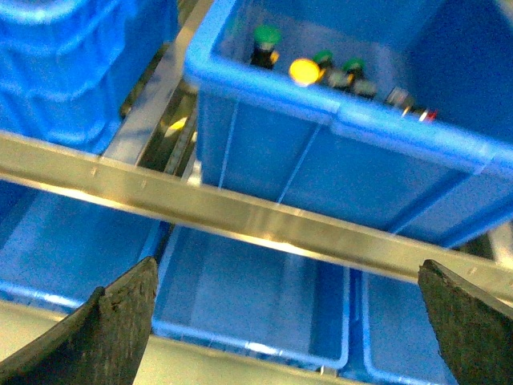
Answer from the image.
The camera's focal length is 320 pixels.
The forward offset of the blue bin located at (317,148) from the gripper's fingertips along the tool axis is 16.9 centimeters.
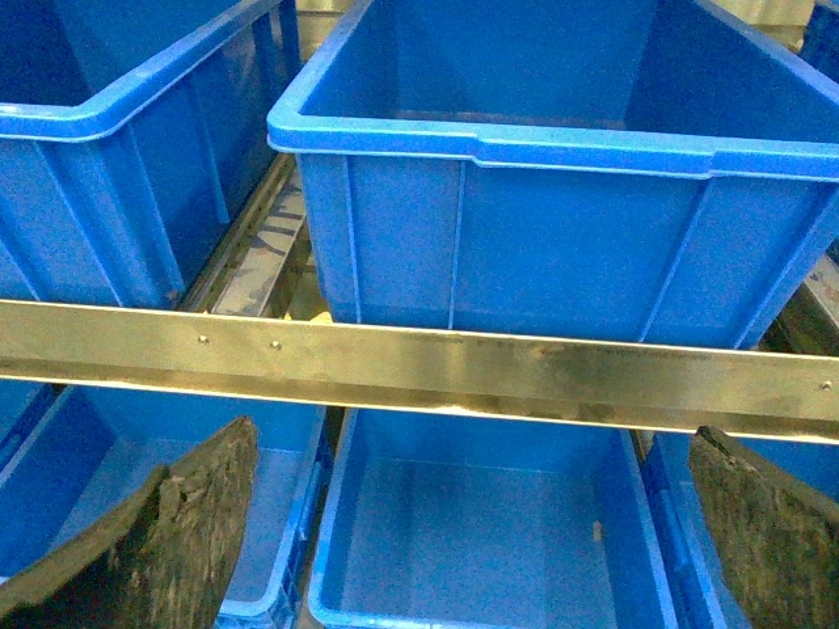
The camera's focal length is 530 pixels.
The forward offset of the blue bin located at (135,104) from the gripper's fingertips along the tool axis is 26.5 centimeters.
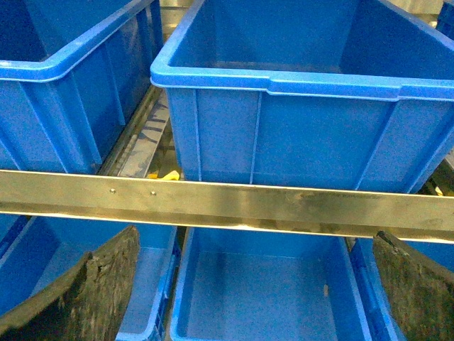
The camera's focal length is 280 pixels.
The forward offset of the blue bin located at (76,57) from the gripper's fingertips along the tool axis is 26.6 centimeters.
